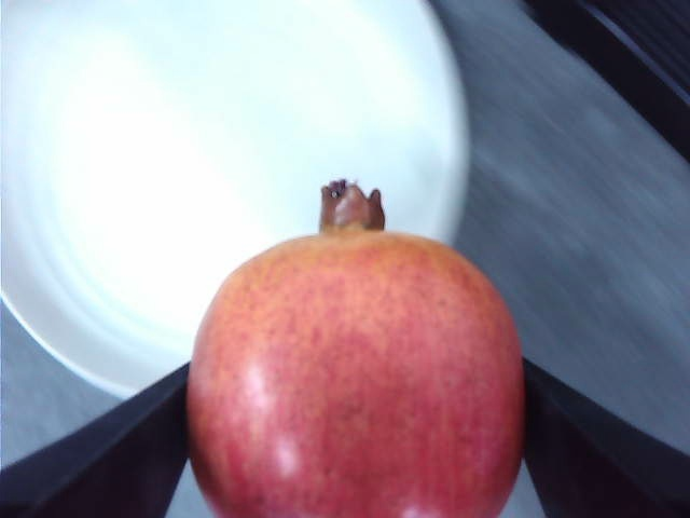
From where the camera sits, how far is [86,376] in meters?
0.216

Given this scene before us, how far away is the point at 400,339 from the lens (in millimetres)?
84

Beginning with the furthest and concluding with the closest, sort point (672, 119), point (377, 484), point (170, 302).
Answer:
1. point (170, 302)
2. point (672, 119)
3. point (377, 484)

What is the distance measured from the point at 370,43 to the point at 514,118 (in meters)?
0.068

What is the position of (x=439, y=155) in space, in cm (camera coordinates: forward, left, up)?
(20.5, -3.6, 4.3)

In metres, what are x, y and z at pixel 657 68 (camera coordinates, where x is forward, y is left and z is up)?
(0.177, -0.110, 0.069)

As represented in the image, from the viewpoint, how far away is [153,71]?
0.216 m

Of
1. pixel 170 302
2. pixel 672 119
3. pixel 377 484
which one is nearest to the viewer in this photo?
pixel 377 484

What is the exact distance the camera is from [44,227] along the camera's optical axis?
0.722 ft

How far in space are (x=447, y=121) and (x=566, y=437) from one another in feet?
0.487

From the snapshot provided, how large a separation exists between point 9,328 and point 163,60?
0.140 m

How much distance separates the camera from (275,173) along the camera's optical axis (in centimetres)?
21.0

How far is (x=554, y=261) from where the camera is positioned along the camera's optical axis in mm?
200

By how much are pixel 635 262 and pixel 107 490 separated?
0.198 meters

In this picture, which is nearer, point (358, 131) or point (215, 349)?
point (215, 349)

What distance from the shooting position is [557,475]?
0.286 ft

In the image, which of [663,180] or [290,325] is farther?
[663,180]

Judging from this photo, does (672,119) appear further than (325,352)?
Yes

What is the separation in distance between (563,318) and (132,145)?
0.199 meters

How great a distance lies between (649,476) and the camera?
72mm

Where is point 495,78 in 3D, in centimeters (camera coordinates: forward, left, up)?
(20.3, -5.8, 7.4)

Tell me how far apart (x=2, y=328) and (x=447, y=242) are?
204mm

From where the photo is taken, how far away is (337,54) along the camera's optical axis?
0.209m
